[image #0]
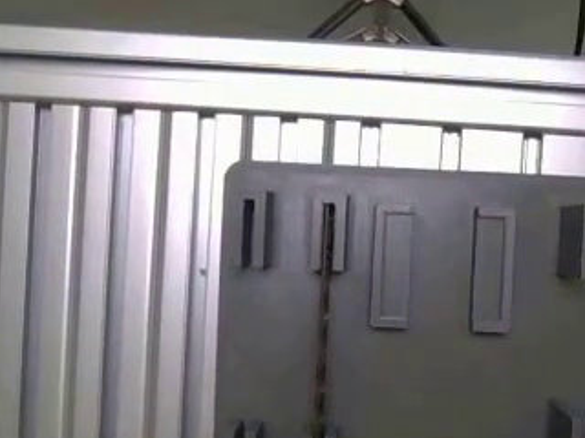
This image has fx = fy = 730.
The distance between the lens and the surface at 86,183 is 36 centimeters.
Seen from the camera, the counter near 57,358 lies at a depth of 36 centimeters.
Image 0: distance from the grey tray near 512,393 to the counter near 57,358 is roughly 22 centimeters
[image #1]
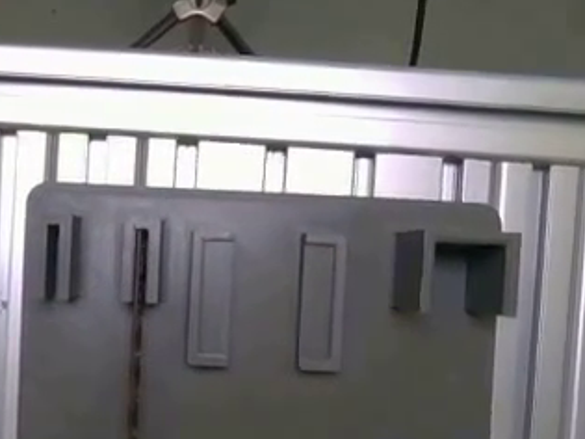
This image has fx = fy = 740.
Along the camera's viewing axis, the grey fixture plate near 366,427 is 32 centimeters out.
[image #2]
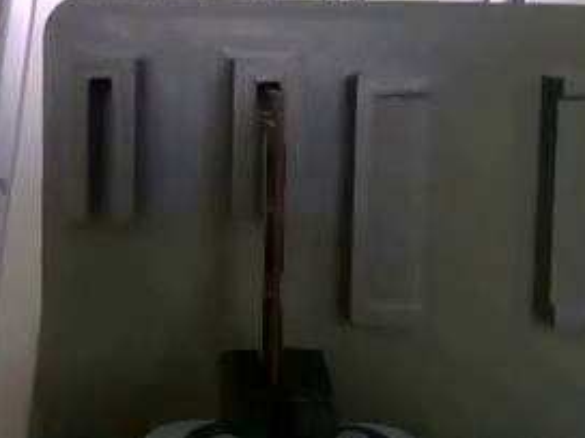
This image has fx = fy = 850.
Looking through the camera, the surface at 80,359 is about 21 centimeters away.
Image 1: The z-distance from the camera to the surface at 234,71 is 33 centimeters.
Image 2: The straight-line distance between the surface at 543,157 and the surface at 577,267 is 3 centimeters.
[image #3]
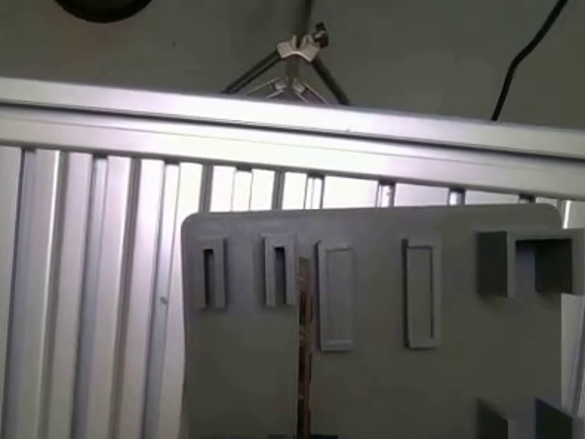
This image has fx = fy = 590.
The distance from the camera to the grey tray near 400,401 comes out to 32 centimeters.
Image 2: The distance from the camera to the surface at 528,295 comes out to 21 centimeters.
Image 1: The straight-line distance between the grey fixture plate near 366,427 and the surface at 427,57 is 94 centimeters.
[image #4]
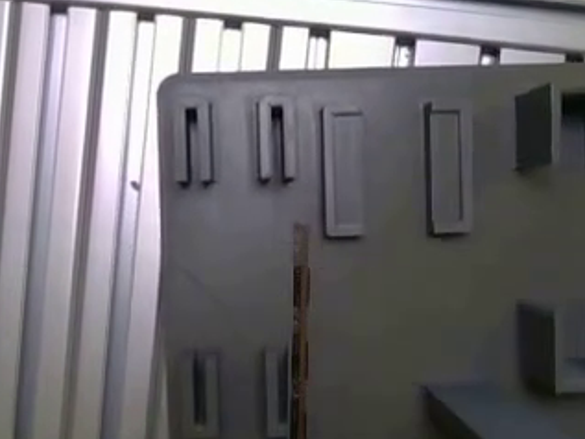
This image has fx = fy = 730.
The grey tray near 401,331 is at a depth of 33 centimeters.
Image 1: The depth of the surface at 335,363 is 31 centimeters.
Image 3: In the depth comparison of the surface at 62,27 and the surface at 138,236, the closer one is the surface at 138,236.
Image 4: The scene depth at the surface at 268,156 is 32 centimeters.
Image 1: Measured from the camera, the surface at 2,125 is 31 centimeters away.
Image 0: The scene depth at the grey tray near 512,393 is 33 centimeters.
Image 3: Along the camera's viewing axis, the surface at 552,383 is 32 centimeters out.
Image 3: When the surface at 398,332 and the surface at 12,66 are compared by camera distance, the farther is the surface at 12,66.
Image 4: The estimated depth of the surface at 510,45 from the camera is 35 centimeters.
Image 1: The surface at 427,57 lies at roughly 118 centimeters from the camera.
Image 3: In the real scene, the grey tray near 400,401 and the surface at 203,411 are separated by 11 centimeters, point to point.
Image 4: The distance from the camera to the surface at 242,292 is 33 centimeters.
